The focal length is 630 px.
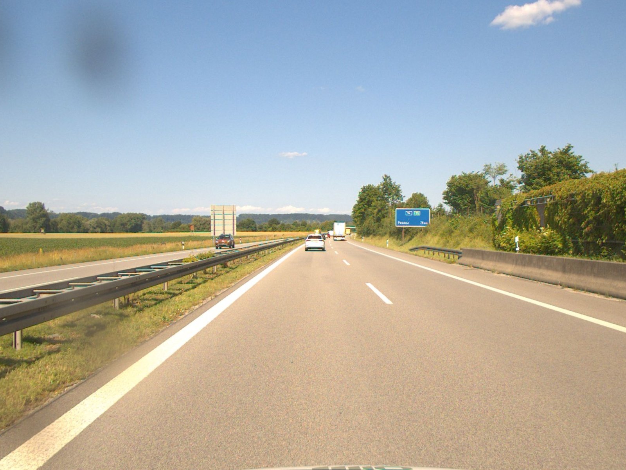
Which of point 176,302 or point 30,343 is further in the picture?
point 176,302

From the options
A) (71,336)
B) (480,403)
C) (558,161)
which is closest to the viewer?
(480,403)

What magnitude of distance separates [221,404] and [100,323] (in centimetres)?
507

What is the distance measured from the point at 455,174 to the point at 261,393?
62333 millimetres

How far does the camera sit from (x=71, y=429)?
16.1 ft

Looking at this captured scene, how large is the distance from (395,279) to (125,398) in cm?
1579

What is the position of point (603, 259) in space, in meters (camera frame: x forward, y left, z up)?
(17.88, -8.33, -0.66)

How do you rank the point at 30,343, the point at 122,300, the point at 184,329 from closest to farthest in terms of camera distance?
the point at 30,343, the point at 184,329, the point at 122,300

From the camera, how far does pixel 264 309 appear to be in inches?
497

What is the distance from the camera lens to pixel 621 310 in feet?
43.3

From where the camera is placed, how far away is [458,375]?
6.84 m

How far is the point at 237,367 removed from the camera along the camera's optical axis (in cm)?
720

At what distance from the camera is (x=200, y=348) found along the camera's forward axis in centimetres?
834

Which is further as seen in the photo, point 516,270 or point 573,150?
point 573,150

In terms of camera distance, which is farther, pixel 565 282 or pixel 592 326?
pixel 565 282

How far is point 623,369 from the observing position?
7234 mm

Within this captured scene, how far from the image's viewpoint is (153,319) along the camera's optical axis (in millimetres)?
11034

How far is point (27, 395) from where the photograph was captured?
568 cm

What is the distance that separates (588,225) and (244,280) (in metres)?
12.3

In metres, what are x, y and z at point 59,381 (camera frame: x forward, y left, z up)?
(6.35, 2.52, -1.38)

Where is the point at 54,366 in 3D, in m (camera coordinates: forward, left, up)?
(6.98, 2.83, -1.37)

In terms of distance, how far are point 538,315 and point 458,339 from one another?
12.5 feet

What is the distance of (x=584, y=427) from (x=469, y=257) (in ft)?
94.3
